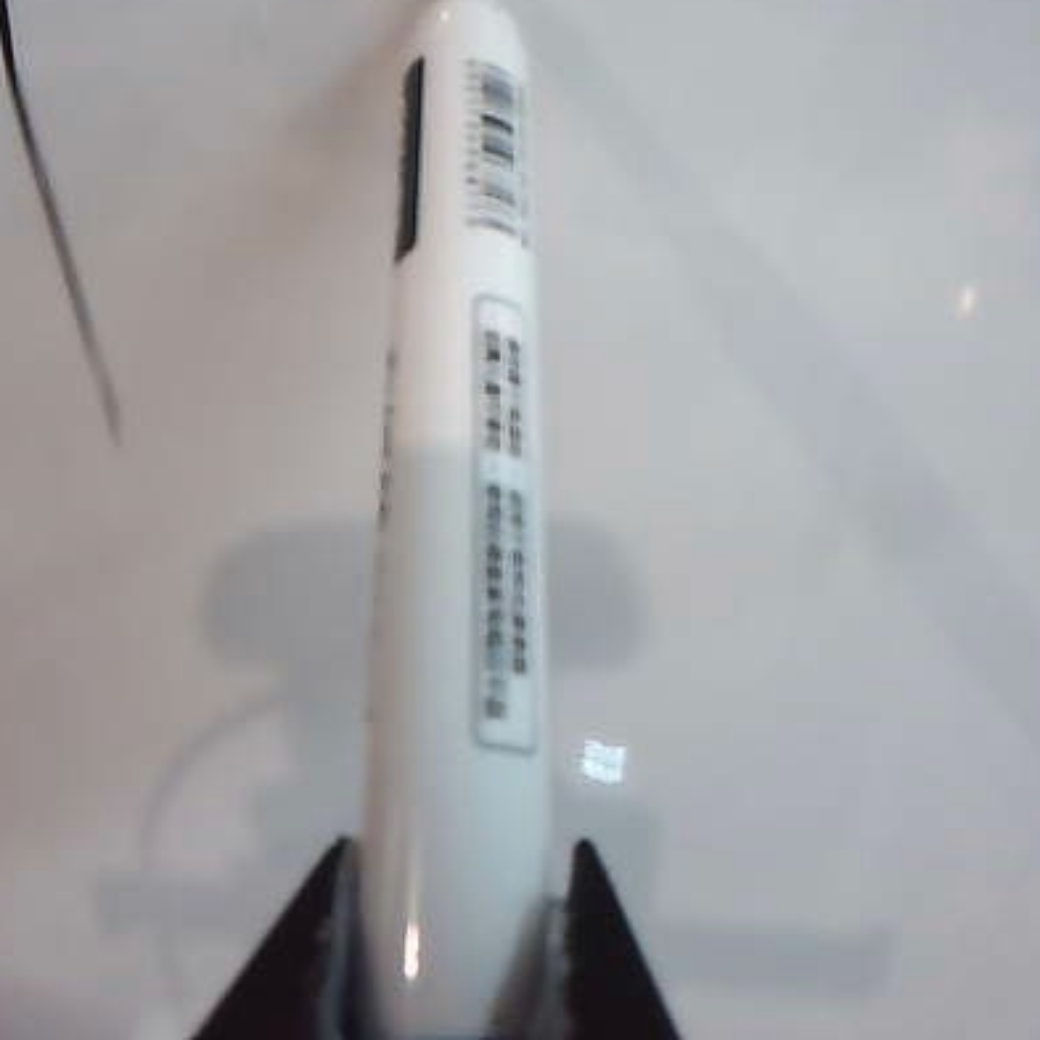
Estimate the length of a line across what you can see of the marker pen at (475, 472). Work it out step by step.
Real size ≈ 1.5 cm
Endpoints: (382, 472), (541, 472)
Size in pixels = 541 - 382 = 159 px
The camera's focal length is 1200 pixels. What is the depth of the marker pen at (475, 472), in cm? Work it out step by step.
Distance = focal length × real size / size in pixels = 1200 × 1.5 / 159 = 11.3 cm
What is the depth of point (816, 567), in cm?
20.7
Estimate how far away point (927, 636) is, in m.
0.209
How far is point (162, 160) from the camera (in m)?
0.194
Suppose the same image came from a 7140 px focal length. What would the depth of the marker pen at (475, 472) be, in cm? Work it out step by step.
Distance = focal length × real size / size in pixels = 7140 × 1.5 / 159 = 67.4 cm
